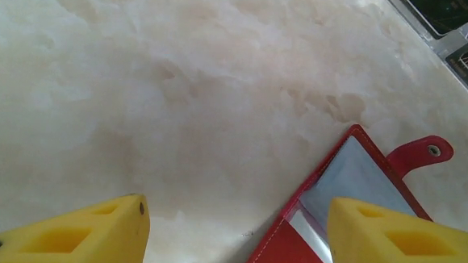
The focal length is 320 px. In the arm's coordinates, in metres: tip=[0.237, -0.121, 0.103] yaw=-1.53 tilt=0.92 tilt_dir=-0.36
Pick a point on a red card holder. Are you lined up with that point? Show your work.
Red card holder: at (283, 260)
Going straight down, the gripper lands at: (159, 213)
Offset right in the image ≈ 0.075 m
Offset up in the image ≈ -0.026 m
Image right, in the arm's axes = (cos(yaw), sin(yaw)) = (cos(-1.53), sin(-1.53)) = (0.041, -0.999)
Image up, in the arm's axes = (-sin(yaw), cos(yaw)) = (0.999, 0.041)
Move = offset right * image right + offset up * image up = 0.075 * (0.041, -0.999) + (-0.026) * (0.999, 0.041) = (-0.023, -0.076) m
Target = tip + move = (0.237, -0.121) + (-0.023, -0.076) = (0.214, -0.197) m
Distance to move = sqrt((-0.023)^2 + (-0.076)^2) = 0.079 m
Lined up (within 0.02 m)? 0.079 >= 0.02, so no
